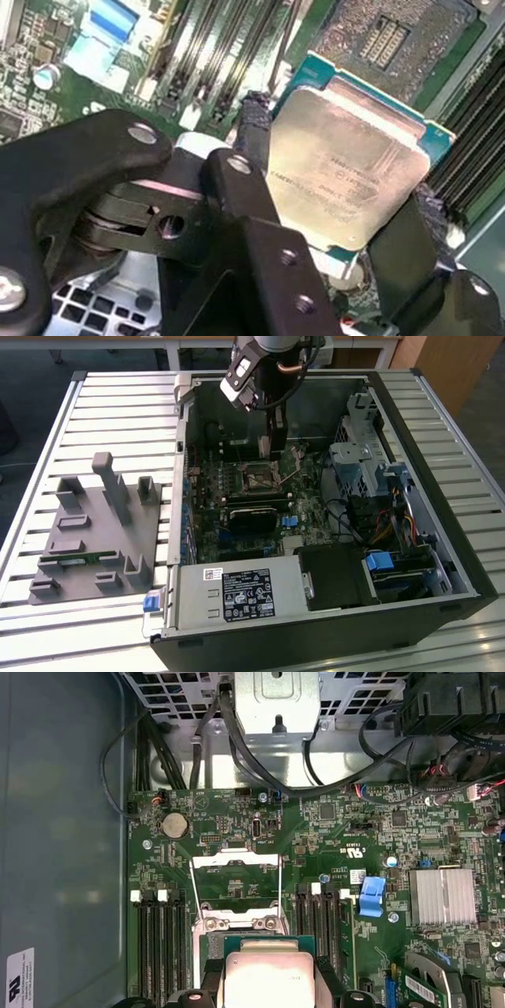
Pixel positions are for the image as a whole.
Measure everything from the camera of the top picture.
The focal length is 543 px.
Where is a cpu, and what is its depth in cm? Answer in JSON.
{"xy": [353, 154], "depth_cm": 14.3}
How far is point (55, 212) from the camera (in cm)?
8.2
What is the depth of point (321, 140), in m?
0.142
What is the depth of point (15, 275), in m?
0.066
